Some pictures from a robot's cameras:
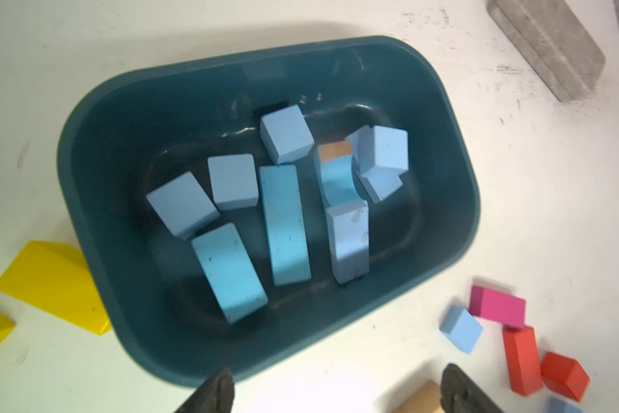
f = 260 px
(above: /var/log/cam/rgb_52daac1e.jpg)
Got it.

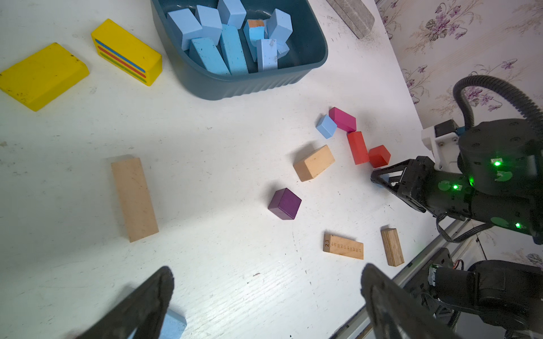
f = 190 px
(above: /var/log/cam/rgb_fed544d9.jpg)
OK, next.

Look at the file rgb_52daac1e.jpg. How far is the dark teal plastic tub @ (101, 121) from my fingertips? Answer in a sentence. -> The straight-line distance between the gripper tips and the dark teal plastic tub @ (101, 121) is 17 centimetres.
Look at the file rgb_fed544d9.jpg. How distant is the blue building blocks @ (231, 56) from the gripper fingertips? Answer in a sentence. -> The gap between the jaw tips and the blue building blocks @ (231, 56) is about 28 centimetres.
